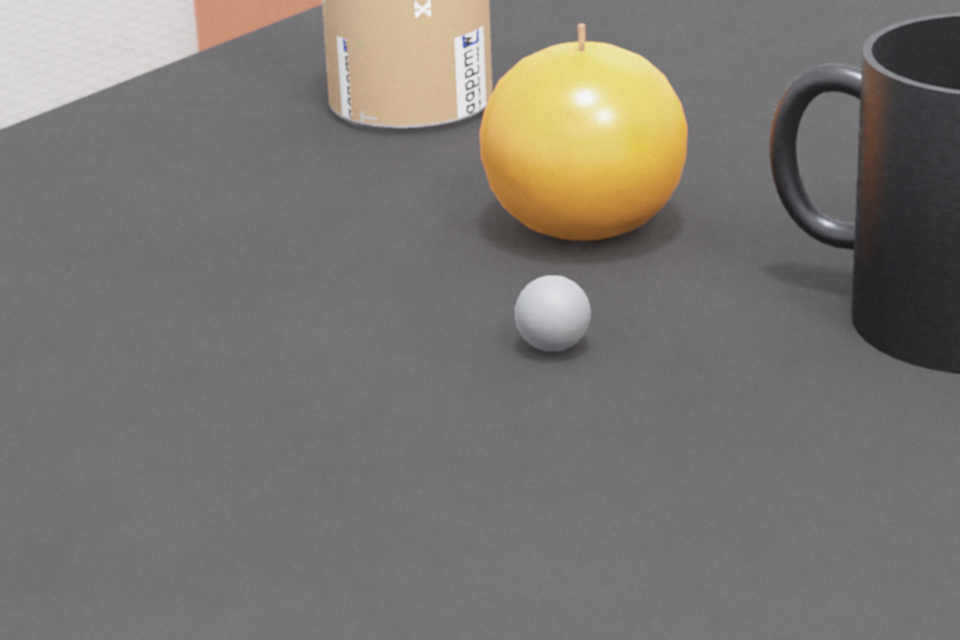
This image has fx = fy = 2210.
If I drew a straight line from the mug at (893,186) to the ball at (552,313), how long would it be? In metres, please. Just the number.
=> 0.123
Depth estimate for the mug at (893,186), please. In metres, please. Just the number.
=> 0.739
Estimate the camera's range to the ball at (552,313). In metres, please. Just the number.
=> 0.761
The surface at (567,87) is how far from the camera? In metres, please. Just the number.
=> 0.823
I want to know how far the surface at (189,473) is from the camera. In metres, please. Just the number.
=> 0.708
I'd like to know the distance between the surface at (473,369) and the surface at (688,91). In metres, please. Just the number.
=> 0.290
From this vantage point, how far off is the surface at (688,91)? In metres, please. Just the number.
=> 1.012
